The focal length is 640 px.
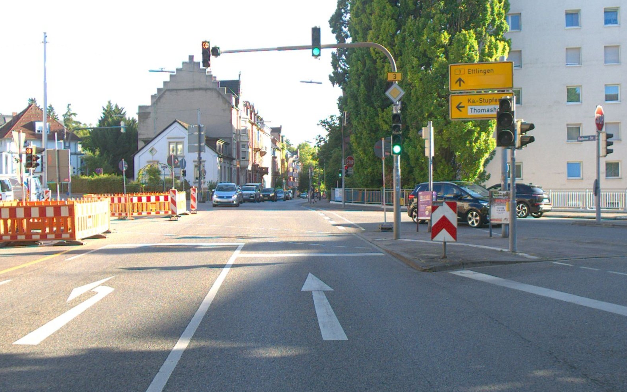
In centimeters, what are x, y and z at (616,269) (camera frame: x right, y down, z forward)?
(574, 133, 1208)

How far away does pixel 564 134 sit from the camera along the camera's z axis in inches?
1913

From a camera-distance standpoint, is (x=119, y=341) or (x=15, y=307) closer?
(x=119, y=341)

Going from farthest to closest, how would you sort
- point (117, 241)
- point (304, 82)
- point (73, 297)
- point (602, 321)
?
point (304, 82)
point (117, 241)
point (73, 297)
point (602, 321)

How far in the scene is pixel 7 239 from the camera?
1735 cm

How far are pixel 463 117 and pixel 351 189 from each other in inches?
1459

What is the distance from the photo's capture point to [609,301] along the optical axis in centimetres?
885

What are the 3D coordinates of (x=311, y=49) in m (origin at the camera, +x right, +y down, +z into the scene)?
(-0.06, -4.13, 18.91)

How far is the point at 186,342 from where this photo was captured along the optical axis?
657cm

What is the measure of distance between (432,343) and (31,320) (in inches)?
182

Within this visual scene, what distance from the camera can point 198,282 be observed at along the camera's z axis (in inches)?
412

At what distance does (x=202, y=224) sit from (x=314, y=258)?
12165 millimetres

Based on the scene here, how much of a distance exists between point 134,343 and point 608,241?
14.2m

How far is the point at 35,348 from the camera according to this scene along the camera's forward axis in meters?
6.28

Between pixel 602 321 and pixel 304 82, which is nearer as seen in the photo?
pixel 602 321

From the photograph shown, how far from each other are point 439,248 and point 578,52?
39.6m

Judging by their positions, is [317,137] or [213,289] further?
[317,137]

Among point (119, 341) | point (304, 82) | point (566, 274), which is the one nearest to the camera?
point (119, 341)

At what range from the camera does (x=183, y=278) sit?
433 inches

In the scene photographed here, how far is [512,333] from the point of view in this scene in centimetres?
690

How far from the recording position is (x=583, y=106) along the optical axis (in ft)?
158

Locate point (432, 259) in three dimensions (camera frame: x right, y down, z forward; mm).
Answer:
(2350, 1188, 12681)

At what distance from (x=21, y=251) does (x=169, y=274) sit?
7.11 metres
